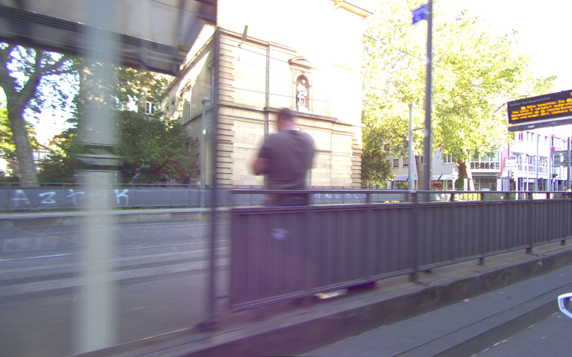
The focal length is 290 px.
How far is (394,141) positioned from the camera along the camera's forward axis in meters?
34.1

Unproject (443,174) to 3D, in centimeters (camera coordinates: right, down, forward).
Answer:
(2235, -89, 4227)

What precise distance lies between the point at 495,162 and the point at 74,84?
45.8 metres

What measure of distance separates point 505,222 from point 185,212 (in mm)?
9032

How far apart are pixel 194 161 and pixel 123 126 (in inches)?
209

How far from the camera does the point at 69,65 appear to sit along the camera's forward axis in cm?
162

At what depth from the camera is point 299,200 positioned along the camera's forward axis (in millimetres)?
2472

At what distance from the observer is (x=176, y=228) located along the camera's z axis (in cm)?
817

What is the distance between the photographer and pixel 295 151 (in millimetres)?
2401

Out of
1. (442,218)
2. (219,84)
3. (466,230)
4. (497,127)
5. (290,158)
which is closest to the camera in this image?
(219,84)

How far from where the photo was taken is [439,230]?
3476 millimetres

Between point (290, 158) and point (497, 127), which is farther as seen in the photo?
point (497, 127)

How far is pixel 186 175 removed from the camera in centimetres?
2363

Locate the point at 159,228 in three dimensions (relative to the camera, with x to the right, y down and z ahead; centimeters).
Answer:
(-367, 131, 836)

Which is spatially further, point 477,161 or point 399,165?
point 399,165

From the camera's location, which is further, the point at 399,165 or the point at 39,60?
the point at 399,165

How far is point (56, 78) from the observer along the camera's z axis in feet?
5.25

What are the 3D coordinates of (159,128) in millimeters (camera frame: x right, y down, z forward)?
(-9436, -3656, 21584)

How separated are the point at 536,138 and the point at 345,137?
1558 inches

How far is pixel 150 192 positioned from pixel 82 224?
125 inches

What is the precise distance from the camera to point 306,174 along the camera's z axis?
242cm

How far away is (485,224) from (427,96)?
192cm

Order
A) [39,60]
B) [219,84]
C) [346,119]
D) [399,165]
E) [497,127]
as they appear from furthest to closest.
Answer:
[399,165] > [497,127] > [346,119] > [219,84] > [39,60]
